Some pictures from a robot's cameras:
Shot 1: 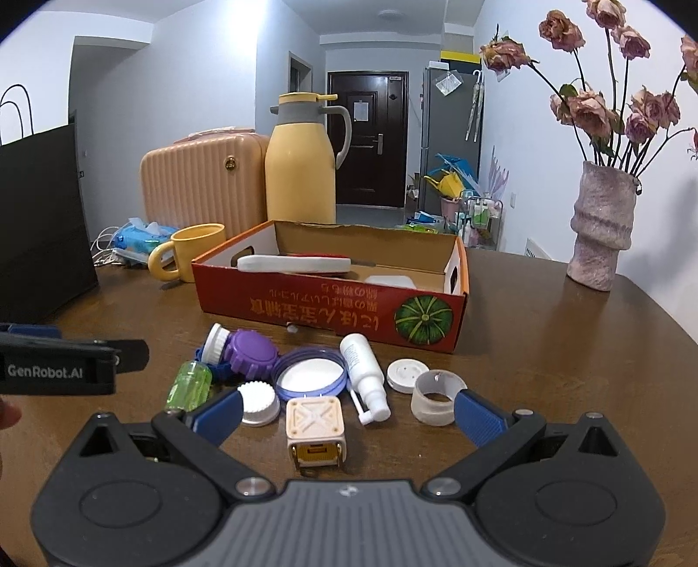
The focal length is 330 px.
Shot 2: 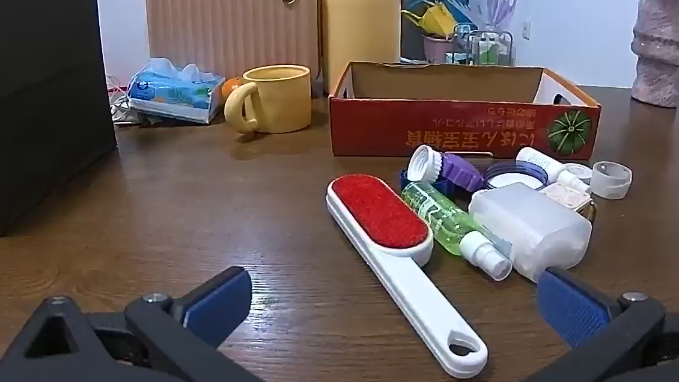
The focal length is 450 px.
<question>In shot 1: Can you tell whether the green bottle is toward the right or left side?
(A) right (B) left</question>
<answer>B</answer>
